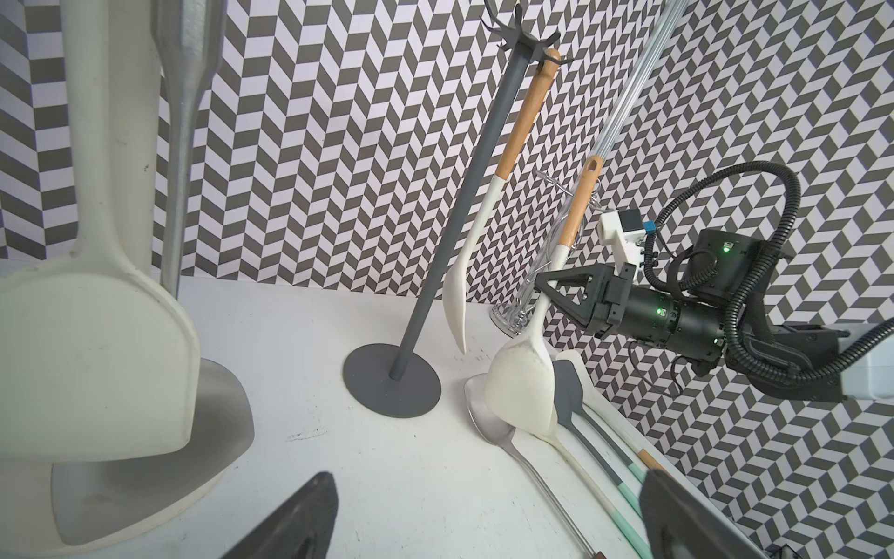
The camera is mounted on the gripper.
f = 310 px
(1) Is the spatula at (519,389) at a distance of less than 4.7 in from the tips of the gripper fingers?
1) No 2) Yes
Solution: 1
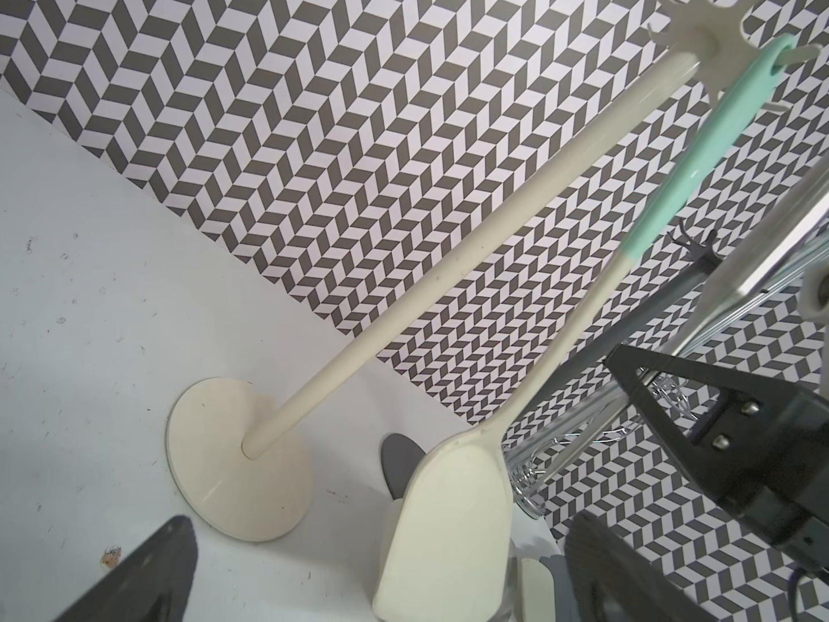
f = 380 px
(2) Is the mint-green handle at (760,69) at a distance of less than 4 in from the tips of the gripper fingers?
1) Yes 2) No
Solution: 2
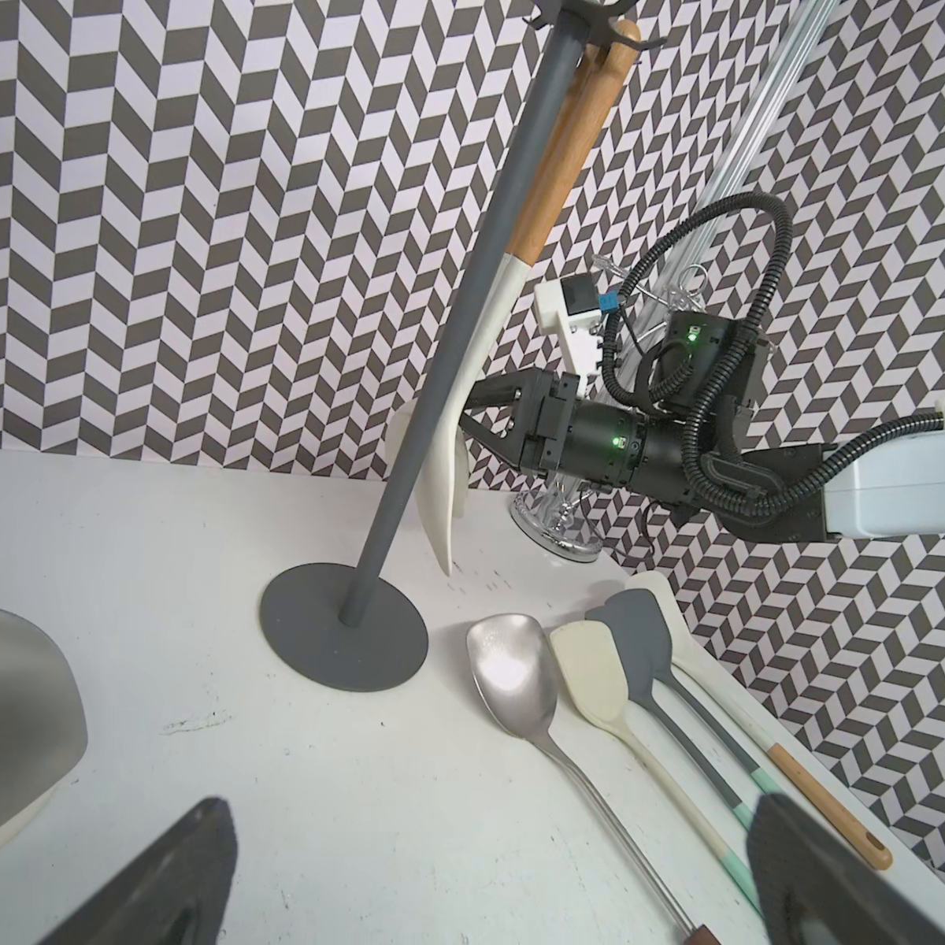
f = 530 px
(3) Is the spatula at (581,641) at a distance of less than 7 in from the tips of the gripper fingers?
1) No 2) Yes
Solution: 1
